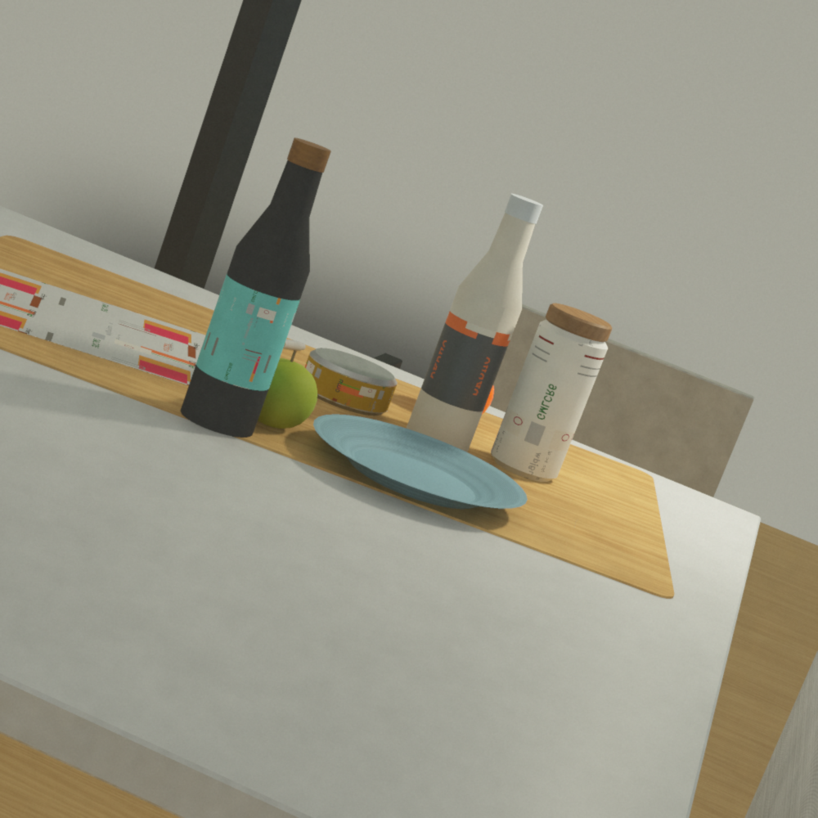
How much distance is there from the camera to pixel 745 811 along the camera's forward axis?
3.410m

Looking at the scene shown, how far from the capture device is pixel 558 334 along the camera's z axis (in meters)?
1.559

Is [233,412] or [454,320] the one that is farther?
[454,320]

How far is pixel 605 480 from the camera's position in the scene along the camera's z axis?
1.696m

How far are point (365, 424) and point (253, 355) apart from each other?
17.2 cm

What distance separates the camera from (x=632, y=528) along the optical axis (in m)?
1.550

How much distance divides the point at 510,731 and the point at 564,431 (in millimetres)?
608

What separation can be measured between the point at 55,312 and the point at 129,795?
4.048 feet

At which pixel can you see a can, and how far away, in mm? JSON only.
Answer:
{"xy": [351, 381], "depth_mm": 1585}

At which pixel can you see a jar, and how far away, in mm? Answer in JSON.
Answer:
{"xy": [551, 393], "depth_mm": 1566}

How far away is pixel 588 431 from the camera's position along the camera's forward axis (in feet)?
16.064

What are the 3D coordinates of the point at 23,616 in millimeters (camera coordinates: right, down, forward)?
(-199, 107, 914)

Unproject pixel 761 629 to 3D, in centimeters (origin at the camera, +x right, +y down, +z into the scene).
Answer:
(93.2, 58.3, 469.6)

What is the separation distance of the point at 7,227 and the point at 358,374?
1.582 feet

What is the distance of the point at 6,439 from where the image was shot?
46.45 inches

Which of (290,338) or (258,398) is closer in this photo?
(258,398)

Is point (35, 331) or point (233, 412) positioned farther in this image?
point (35, 331)

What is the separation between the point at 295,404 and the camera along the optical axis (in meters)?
1.421

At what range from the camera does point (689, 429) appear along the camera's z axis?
15.846 ft
